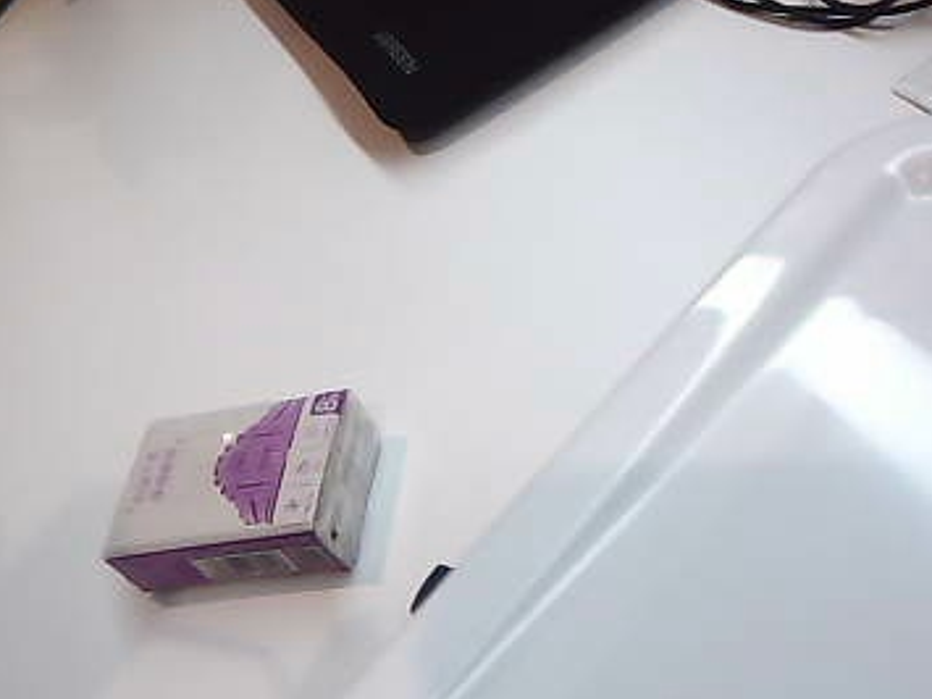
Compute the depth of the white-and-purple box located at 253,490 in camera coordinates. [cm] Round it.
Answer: Roughly 35 cm.
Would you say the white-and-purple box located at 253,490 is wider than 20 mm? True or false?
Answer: True.
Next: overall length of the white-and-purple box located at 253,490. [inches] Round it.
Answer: I'd guess 3 in.
